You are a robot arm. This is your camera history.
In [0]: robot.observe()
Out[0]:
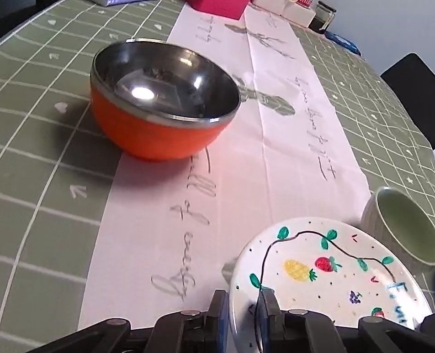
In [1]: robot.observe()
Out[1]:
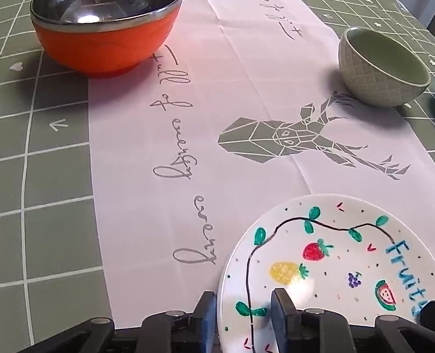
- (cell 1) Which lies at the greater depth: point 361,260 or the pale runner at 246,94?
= pale runner at 246,94
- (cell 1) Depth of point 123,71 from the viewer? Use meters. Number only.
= 0.281
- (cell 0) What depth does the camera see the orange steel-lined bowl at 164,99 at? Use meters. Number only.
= 0.305
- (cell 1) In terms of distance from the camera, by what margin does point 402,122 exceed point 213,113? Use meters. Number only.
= 0.043
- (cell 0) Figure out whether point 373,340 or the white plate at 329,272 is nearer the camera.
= point 373,340
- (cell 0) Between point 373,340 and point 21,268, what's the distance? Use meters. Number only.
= 0.198
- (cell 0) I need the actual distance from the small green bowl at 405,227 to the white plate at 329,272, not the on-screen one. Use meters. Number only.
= 0.194
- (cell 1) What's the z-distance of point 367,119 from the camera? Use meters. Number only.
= 0.300
